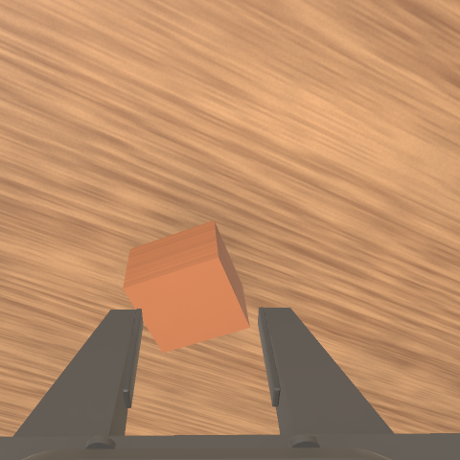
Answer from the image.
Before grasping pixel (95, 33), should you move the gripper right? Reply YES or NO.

NO

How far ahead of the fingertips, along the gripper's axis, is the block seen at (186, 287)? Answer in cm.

Approx. 2.8 cm

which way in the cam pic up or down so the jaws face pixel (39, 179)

Up

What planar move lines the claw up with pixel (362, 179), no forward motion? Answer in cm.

6.0 cm to the right, then 1.8 cm up

